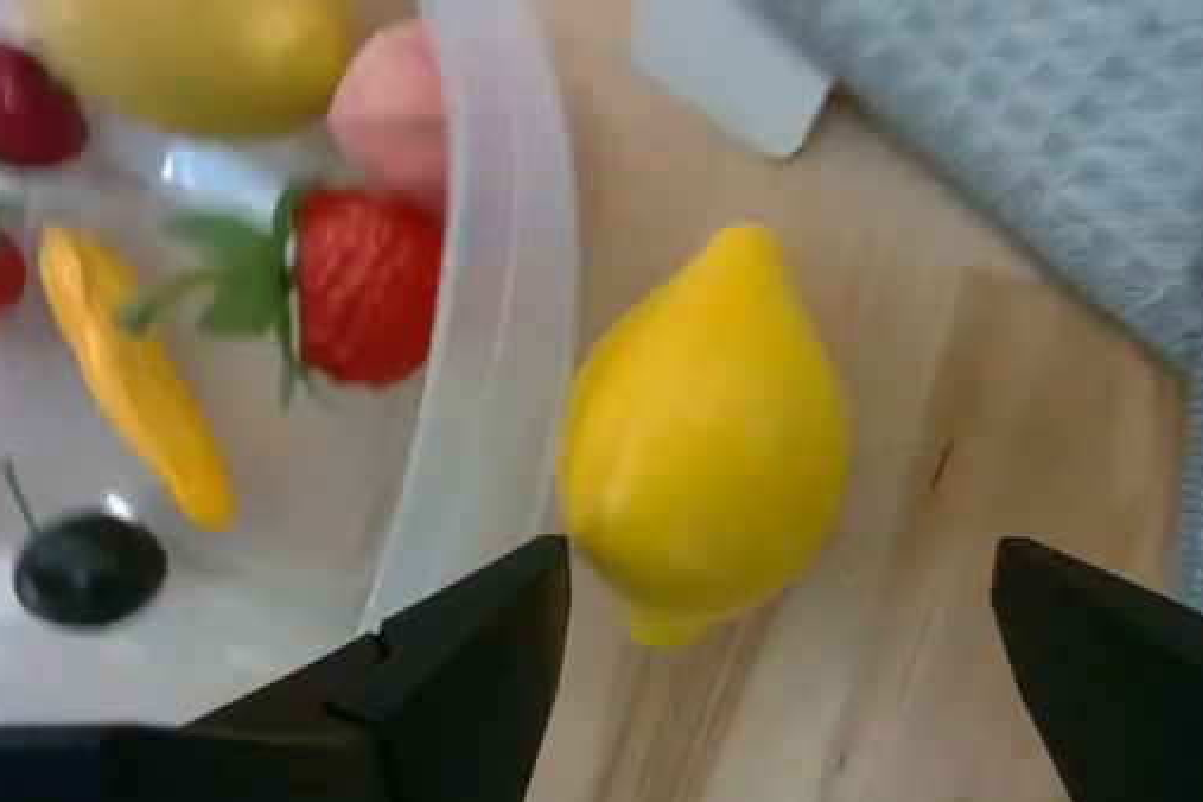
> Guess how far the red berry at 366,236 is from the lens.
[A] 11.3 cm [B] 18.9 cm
A
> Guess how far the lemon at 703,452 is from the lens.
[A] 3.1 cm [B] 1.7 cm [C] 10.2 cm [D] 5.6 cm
C
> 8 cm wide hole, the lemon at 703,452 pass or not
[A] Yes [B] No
A
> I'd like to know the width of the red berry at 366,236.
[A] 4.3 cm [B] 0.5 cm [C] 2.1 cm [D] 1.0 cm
C
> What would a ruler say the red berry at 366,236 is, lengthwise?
2.9 cm.
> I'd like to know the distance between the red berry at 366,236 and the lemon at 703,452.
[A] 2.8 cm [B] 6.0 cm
B
